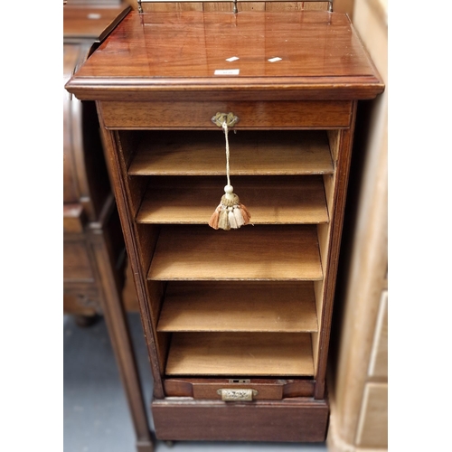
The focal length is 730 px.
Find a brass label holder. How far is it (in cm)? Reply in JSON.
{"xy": [237, 394], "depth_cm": 147.8}
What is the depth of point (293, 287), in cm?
154.3
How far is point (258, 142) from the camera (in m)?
1.302
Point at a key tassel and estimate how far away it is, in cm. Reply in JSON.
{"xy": [229, 202], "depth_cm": 118.2}
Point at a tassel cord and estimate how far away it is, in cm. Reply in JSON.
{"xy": [227, 151], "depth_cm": 115.7}
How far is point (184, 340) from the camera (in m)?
1.573
